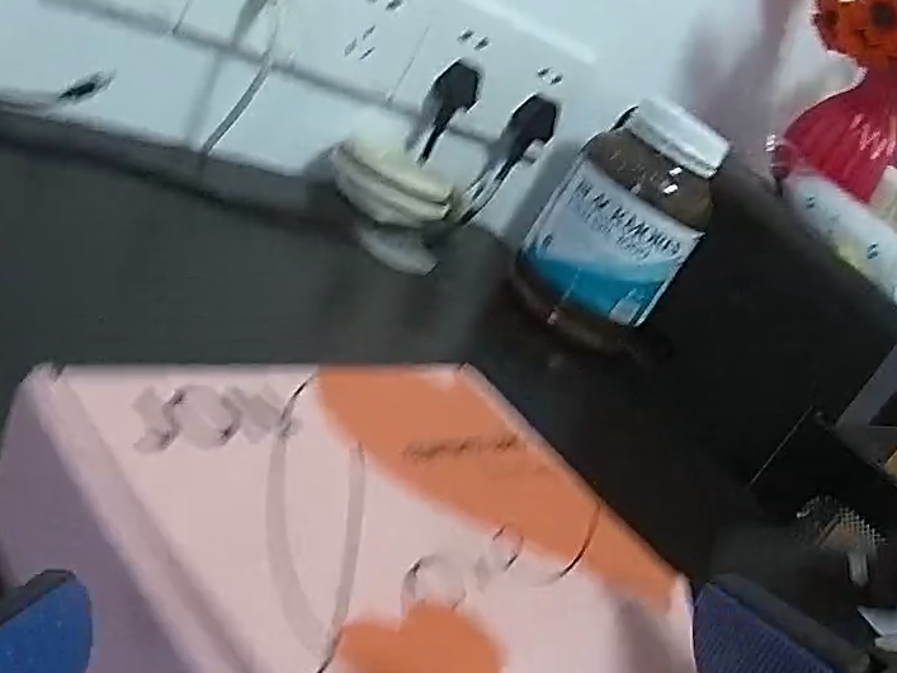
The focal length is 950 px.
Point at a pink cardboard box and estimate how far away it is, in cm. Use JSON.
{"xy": [373, 620], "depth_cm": 21.3}
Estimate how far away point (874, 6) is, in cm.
67.1
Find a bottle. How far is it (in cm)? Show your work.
Position in the image: (605, 248)
Edges: (554, 327), (691, 117)
Apparent size = sqrt((691 - 554)^2 + (327 - 117)^2) = 251 px
Physical size: about 16.3 cm
Depth = focal length * physical size / apparent size = 950 * 16.3 / 251 = 61.7 cm
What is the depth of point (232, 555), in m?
0.206
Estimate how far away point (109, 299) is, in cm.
38.5
